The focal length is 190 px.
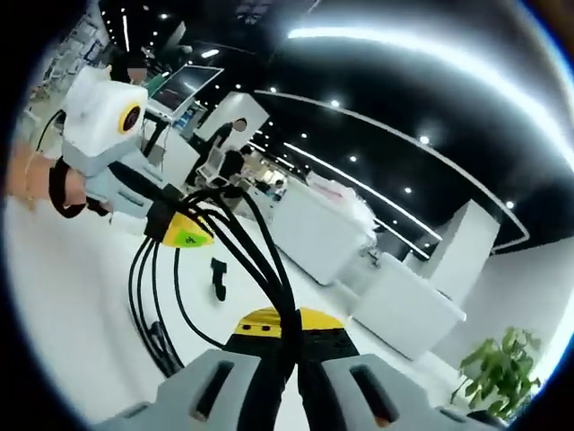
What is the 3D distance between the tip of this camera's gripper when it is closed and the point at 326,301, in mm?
506

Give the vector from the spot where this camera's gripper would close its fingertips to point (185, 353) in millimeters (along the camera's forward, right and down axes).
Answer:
(8, -131, 91)

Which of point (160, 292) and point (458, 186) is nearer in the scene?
point (160, 292)

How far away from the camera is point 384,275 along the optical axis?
0.541m

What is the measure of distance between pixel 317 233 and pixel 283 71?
142.96 inches

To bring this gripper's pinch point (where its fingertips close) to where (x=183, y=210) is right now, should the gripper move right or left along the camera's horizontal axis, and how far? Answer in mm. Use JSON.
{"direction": "left", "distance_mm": 116}

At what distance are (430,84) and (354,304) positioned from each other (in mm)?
2432

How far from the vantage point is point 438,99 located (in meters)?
1.494

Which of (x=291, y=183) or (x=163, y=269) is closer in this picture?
(x=163, y=269)

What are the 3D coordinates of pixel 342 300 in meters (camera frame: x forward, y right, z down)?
(0.685, 0.178, 0.333)

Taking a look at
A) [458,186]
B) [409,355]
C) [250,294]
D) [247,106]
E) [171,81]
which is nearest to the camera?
[250,294]

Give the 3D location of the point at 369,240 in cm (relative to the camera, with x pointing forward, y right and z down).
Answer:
(66.6, 27.1, 8.9)

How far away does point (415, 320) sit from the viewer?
459mm

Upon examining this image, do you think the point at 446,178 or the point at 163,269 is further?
the point at 446,178

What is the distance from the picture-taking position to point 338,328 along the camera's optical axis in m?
0.079

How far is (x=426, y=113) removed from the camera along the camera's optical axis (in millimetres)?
1846

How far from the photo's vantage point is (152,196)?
0.445 ft

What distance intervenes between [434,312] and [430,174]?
3377mm

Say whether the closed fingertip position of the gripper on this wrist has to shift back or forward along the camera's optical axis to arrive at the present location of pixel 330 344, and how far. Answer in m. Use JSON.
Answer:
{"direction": "back", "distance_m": 0.061}

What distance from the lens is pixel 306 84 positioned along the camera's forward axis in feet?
9.852

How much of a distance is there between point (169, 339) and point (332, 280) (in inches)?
25.86

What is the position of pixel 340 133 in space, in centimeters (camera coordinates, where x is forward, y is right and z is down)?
(390.7, 97.2, -186.4)

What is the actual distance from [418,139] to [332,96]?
169.6 centimetres

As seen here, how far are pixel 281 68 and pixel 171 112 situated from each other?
347.1cm

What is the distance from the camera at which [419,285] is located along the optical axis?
47.4cm

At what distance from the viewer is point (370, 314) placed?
1.760 ft

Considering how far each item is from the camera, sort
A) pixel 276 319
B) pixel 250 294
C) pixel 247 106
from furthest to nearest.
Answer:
1. pixel 247 106
2. pixel 250 294
3. pixel 276 319
